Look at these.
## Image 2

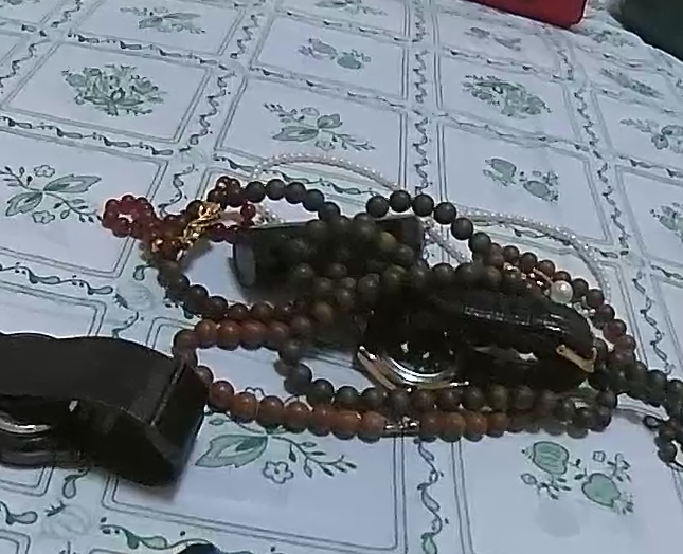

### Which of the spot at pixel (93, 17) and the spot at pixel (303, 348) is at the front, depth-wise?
Should be the spot at pixel (303, 348).

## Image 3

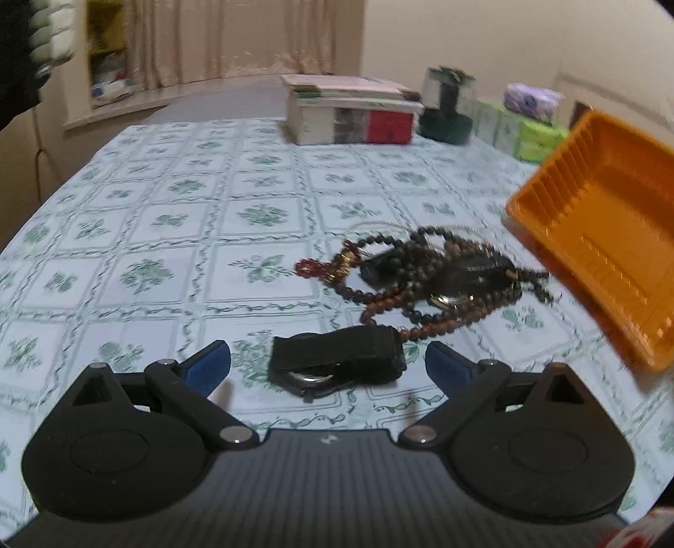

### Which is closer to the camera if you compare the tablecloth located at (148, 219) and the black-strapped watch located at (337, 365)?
The black-strapped watch is in front.

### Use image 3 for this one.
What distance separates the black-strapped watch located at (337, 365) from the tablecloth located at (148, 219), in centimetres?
About 25.9 centimetres.

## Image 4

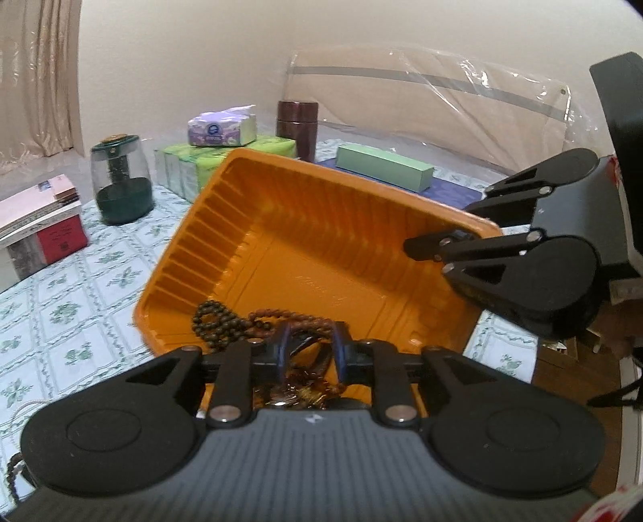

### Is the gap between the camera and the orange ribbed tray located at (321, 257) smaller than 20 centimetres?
Nope

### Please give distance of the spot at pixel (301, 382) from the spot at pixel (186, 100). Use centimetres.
About 146.4 centimetres, straight-line.

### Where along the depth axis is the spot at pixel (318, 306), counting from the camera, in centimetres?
I'd estimate 25.5 centimetres.

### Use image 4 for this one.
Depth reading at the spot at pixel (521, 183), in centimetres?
Around 14.9 centimetres.

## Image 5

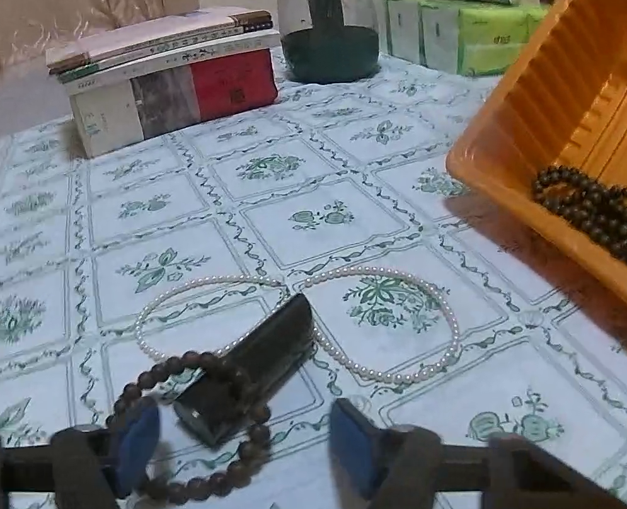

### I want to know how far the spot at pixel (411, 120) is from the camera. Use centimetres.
Estimated at 40.6 centimetres.

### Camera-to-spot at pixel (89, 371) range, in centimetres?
The depth is 19.1 centimetres.

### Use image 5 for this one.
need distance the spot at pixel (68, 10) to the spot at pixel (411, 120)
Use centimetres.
My estimate is 184.2 centimetres.

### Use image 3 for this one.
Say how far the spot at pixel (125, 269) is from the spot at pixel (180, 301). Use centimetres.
Straight line: 7.6 centimetres.

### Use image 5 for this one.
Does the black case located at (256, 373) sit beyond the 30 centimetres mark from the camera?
Nope

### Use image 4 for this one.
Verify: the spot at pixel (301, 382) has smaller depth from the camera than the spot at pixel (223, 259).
Yep

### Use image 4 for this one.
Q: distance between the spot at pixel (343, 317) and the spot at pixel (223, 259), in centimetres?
Straight line: 14.6 centimetres.

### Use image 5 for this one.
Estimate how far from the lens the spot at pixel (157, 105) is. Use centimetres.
44.6 centimetres or so.

